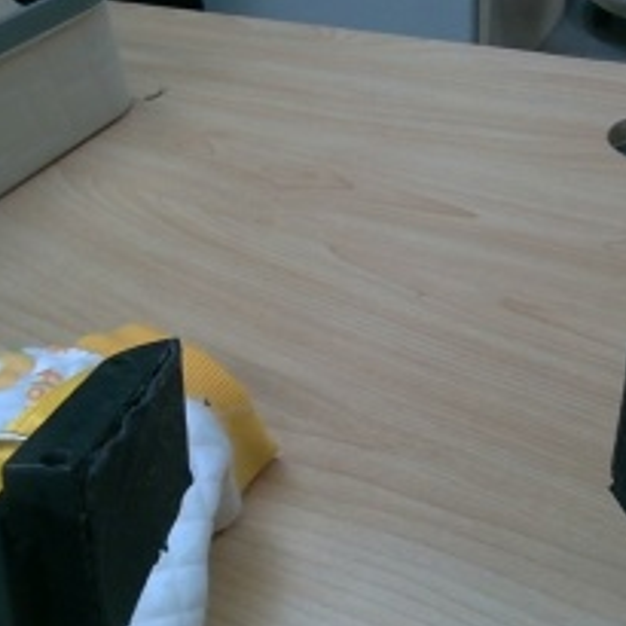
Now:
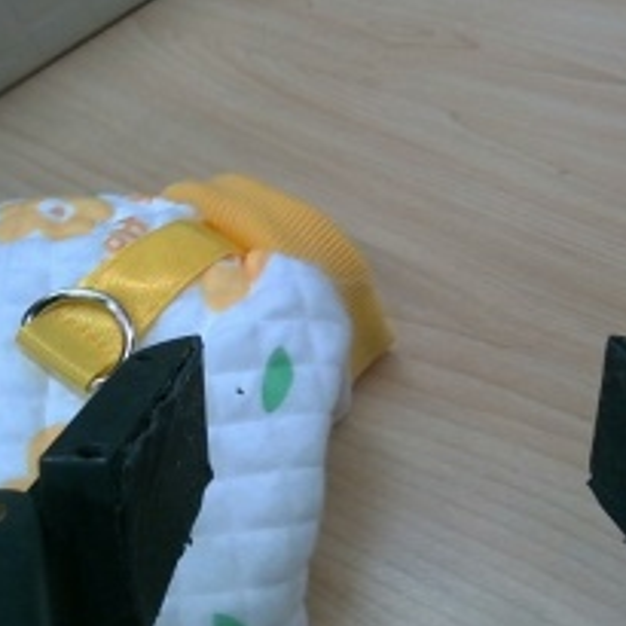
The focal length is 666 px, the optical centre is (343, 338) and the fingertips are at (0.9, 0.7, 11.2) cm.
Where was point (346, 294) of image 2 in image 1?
[228, 420]
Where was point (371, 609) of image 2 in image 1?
out of view
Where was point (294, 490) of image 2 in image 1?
[183, 584]
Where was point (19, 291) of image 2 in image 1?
out of view
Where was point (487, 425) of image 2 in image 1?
[356, 517]
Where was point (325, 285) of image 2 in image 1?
[208, 416]
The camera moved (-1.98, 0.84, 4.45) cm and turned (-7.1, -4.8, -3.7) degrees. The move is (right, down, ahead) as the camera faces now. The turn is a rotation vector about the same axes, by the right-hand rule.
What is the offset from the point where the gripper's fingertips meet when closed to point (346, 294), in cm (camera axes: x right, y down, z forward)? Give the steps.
Same point in image 1: (228, 420)
Lens distortion: small
Without the rotation = (228, 420) rotated by (7.1, 4.8, 3.7) degrees = (283, 331)
Disparity in x = 283 - 346 = -63 px
Pixels from centre = 283 - 343 = -60 px
Depth = (focal length × move right - pixels from centre × move ahead) / disparity = (666 × (-1.98) - (-60) × 4.45) / (-63) = (-1318.68 - (-267)) / (-63) = -1051.68 / (-63) = 16.7 cm
Right of the camera = (x - centre x) × depth / focal length = (346 - 343) × 16.7 / 666 = 0.1 cm
Down from the camera = (y - centre y) × depth / focal length = (294 - 338) × 16.7 / 666 = -1.1 cm
From the fingertips = (right, down, depth) - fingertips = (0.1, -1.1, 16.7) - (0.9, 0.7, 11.2) = (-0.8, -1.8, 5.5) cm
If I closed now, would that point be between the fingertips? no
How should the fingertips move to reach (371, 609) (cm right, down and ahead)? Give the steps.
Same point in image 1: out of view, so can't triangulate
Depth by eye ≈ 16.1 cm
Right of the camera = (x - centre x) × depth / focal length = (371 - 343) × 16.1 / 666 = 0.7 cm
Down from the camera = (y - centre y) × depth / focal length = (609 - 338) × 16.1 / 666 = 6.6 cm
From the fingertips = (right, down, depth) - fingertips = (0.7, 6.6, 16.1) - (0.9, 0.7, 11.2) = (-0.2, 5.9, 4.9) cm
If I closed now, would that point be between the fingertips? no
